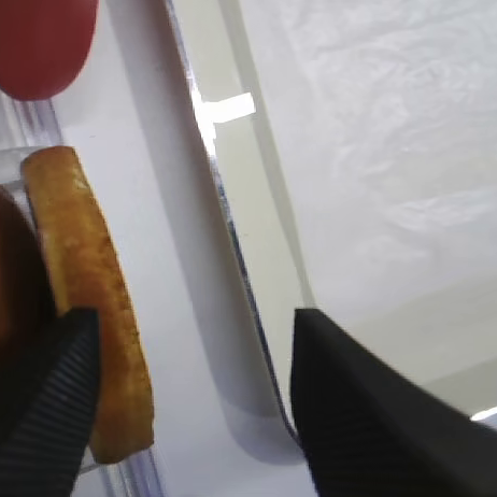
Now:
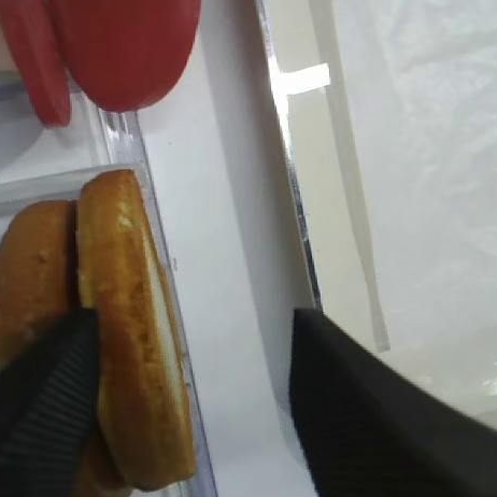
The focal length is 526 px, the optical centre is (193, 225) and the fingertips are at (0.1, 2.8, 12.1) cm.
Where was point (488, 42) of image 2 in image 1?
[388, 30]
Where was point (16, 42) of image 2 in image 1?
out of view
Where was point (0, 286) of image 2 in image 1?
out of view
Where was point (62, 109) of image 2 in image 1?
out of view
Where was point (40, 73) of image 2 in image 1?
out of view
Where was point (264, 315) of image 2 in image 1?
[197, 299]
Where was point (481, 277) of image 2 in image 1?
[401, 252]
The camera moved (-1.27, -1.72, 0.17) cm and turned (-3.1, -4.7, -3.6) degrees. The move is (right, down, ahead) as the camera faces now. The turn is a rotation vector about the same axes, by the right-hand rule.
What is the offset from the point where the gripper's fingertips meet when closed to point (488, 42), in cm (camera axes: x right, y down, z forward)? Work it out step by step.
In image 1: (388, 30)
Lens distortion: small
With the camera's turn undone = (388, 30) rotated by (3.1, 4.7, 3.6) degrees = (457, 4)
Shift in y = 4 − 42 = -38 px
Pixels from centre = 4 − 225 = -221 px
Depth = (focal length × move down − pixels from centre × move ahead) / shift = (526 × (-1.72) − (-221) × 0.17) / (-38) = (-904.72 − (-37.57)) / (-38) = -867.15 / (-38) = 22.8 cm
Right of the camera ≈ 12.7 cm
Down from the camera ≈ -7.8 cm
Offset = (right, down, depth) − fingertips = (12.7, -7.8, 22.8) − (0.1, 2.8, 12.1) = (12.6, -10.6, 10.7) cm
Between the fingers? no
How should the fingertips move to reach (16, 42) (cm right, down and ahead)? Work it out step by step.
In image 1: out of view, so can't triangulate
Depth ≈ 14.5 cm
Right of the camera = (x − centre x) × depth / focal length = (16 − 193) × 14.5 / 526 = -4.9 cm
Down from the camera = (y − centre y) × depth / focal length = (42 − 225) × 14.5 / 526 = -5.0 cm
Offset = (right, down, depth) − fingertips = (-4.9, -5.0, 14.5) − (0.1, 2.8, 12.1) = (-5.0, -7.8, 2.4) cm
Between the fingers? no
